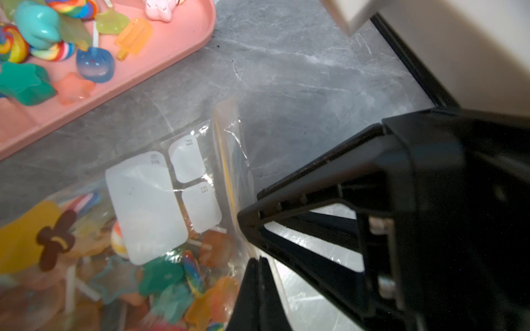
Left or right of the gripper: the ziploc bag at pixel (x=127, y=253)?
Easy: left.
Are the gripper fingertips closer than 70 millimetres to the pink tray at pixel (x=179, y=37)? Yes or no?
No
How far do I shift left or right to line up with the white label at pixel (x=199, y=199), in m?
0.036 metres to the left, more or less.
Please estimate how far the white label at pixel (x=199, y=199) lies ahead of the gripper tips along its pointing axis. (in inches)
Approximately 1.1 inches.
